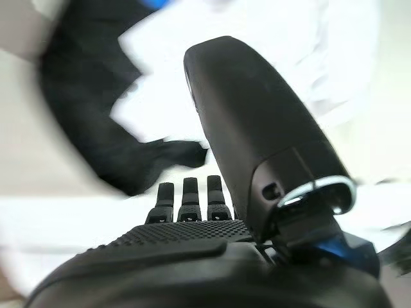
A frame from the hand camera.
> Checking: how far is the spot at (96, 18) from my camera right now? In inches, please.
About 9.4 in.
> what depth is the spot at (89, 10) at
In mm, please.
Approximately 235 mm.
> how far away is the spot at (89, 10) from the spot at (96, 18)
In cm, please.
Somewhere around 1.1 cm.
